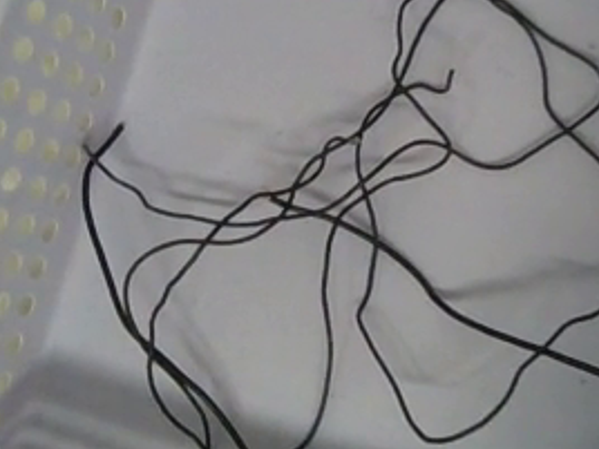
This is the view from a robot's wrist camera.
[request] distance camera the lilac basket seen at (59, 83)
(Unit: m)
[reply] 0.337 m
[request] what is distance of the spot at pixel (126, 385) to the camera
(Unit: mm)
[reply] 360 mm
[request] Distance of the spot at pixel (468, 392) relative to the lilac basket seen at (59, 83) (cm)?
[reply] 18.8 cm
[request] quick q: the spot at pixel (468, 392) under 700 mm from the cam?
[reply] yes
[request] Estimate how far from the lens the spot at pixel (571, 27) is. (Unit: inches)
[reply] 12.8 in
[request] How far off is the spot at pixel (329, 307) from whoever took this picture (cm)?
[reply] 33.9 cm
